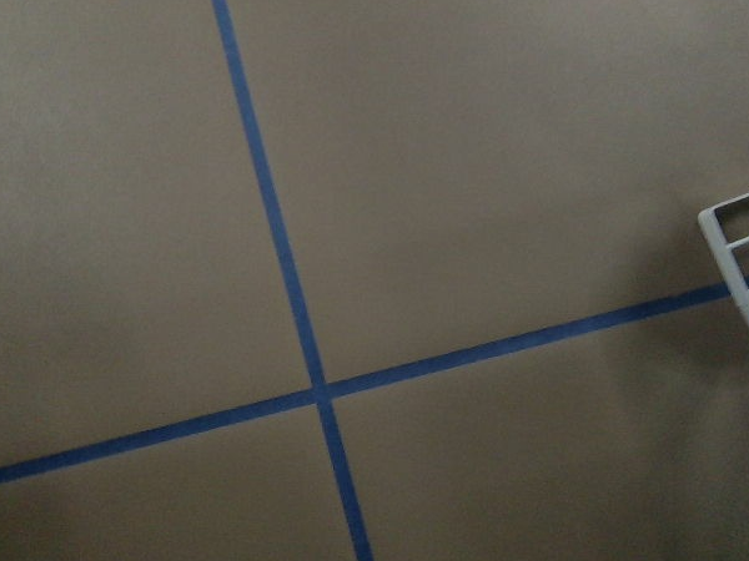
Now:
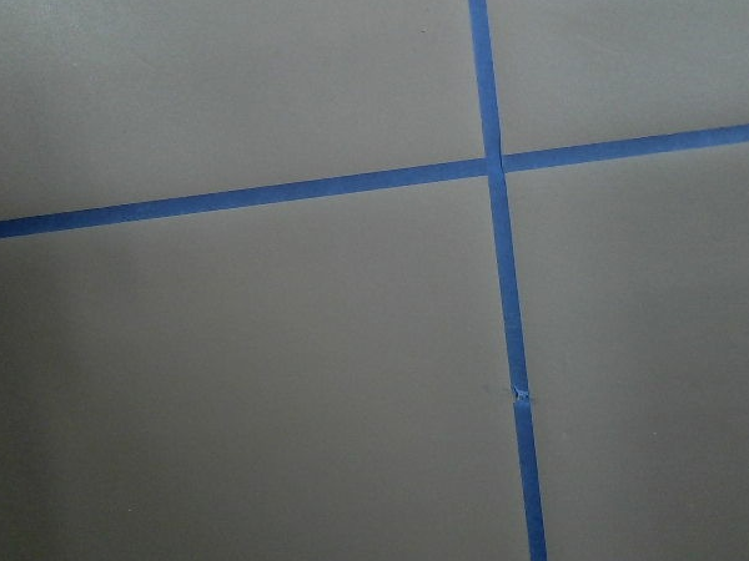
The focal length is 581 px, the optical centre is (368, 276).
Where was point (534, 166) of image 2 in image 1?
[356, 389]
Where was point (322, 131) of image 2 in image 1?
[166, 384]
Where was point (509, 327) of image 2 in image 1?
[355, 543]
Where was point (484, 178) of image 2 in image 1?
[313, 406]
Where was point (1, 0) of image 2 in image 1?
out of view
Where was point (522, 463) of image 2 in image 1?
out of view
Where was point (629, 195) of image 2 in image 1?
[445, 404]
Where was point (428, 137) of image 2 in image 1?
[259, 377]
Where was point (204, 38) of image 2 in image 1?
[58, 318]
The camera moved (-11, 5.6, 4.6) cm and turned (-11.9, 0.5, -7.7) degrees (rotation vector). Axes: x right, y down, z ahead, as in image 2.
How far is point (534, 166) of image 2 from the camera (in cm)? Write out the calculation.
In image 1: (356, 389)
Lens distortion: small
With the camera's turn undone = (356, 389) rotated by (11.9, -0.5, 7.7) degrees = (344, 264)
Parallax in x = 344 - 534 = -190 px
Pixels from centre = 344 - 368 = -24 px
Depth = (focal length × move right - pixels from centre × move ahead) / parallax = (581 × (-11) - (-24) × 4.6) / (-190) = (-6391 - (-110.4)) / (-190) = -6280.6 / (-190) = 33.1 cm
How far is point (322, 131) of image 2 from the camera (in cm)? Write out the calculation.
In image 1: (166, 384)
Lens distortion: small
With the camera's turn undone = (166, 384) rotated by (11.9, -0.5, 7.7) degrees = (158, 235)
Parallax in x = 158 - 322 = -164 px
Pixels from centre = 158 - 368 = -210 px
Depth = (focal length × move right - pixels from centre × move ahead) / parallax = (581 × (-11) - (-210) × 4.6) / (-164) = (-6391 - (-966)) / (-164) = -5425 / (-164) = 33.1 cm
